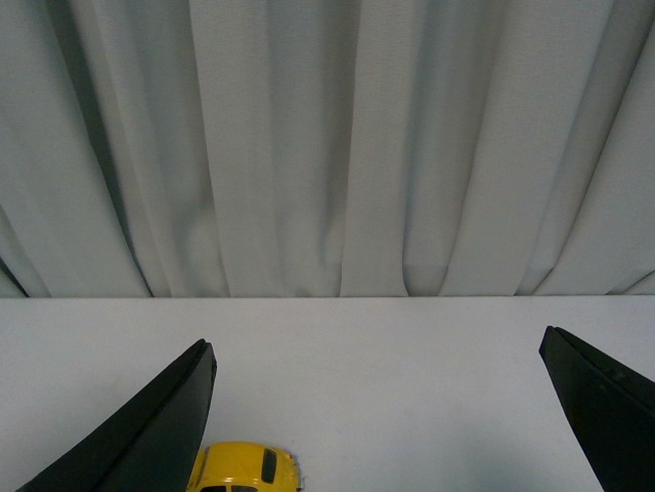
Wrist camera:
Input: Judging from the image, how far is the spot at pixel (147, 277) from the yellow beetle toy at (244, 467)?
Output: 0.316 metres
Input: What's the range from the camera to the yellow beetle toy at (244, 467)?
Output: 0.311 metres
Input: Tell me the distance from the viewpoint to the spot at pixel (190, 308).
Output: 0.535 metres
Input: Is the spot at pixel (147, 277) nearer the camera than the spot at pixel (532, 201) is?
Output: Nope
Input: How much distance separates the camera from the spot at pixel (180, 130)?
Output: 0.413 metres
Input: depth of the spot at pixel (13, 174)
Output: 0.434 metres
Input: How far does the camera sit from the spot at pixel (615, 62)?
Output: 0.363 metres
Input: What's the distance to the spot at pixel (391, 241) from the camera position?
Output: 0.470 metres
